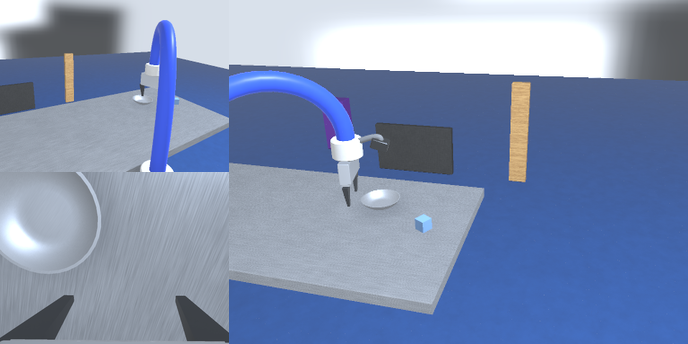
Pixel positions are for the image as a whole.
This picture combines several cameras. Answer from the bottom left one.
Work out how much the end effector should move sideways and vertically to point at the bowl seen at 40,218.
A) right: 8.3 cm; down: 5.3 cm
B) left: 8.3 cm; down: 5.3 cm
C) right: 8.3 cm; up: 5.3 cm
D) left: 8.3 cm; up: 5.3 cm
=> D)
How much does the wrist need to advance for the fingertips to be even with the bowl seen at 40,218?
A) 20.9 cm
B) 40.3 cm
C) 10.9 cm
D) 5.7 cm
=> D)
